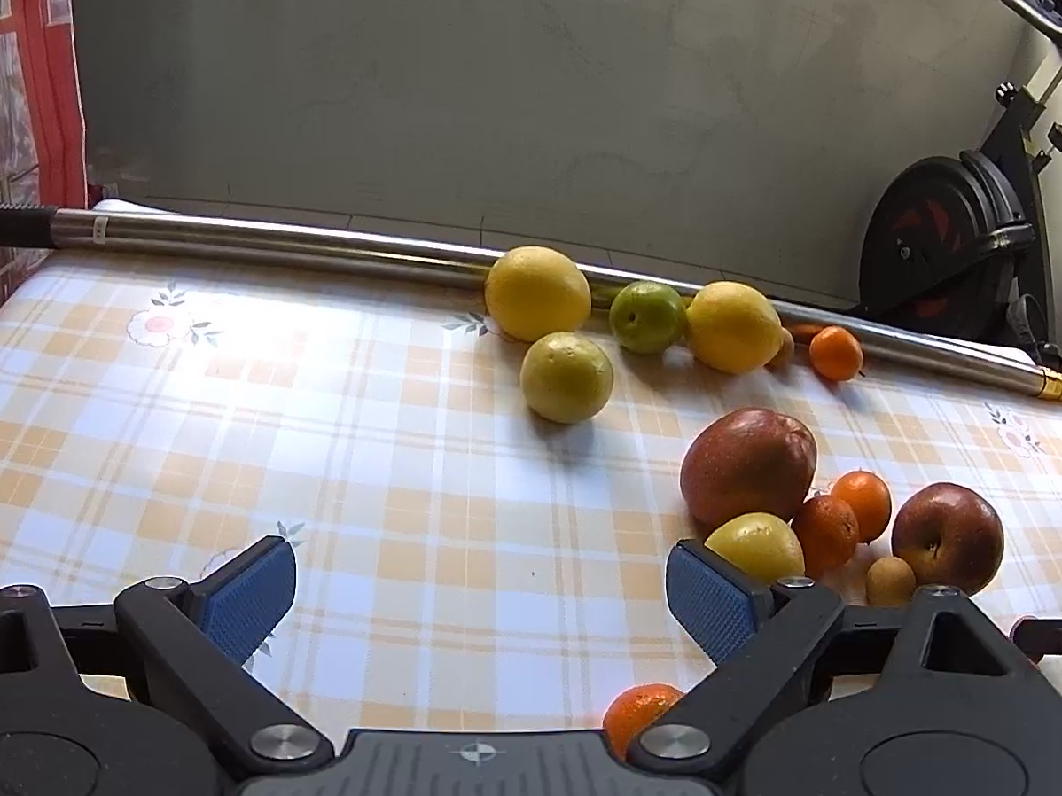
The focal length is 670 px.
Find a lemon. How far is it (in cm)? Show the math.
Position in the image: (538, 292)
Endpoints: (486, 306), (584, 277)
Span in the image = √((584 - 486)² + (306 - 277)²) = 102 px
Real span ≈ 5.9 cm
Depth = focal length × real span / span in the image = 670 × 5.9 / 102 = 38.8 cm
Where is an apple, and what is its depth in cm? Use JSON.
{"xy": [947, 533], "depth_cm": 26.6}
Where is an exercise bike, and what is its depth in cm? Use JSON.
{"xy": [957, 240], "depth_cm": 103.9}
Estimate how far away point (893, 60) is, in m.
1.154
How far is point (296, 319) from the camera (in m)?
0.378
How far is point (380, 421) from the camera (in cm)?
33.0
